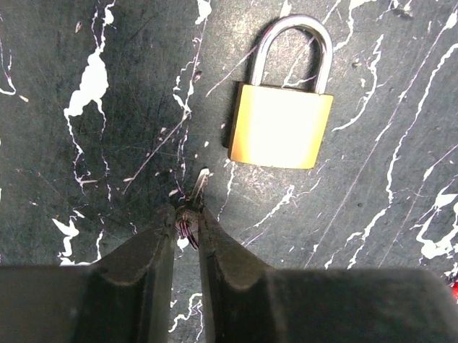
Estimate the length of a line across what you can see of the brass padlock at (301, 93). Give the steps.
Real size ≈ 3.5 cm
Edges: (245, 83), (332, 99)
Size in the image = sqrt((332 - 245)^2 + (99 - 83)^2) = 88 px
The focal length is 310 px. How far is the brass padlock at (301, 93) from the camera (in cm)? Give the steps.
Depth = focal length * real size / size in the image = 310 * 3.5 / 88 = 12.3 cm
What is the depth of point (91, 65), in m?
0.122
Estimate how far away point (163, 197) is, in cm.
14.7
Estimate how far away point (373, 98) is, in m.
0.131
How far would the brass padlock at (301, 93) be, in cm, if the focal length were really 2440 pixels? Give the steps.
Depth = focal length * real size / size in the image = 2440 * 3.5 / 88 = 97.0 cm
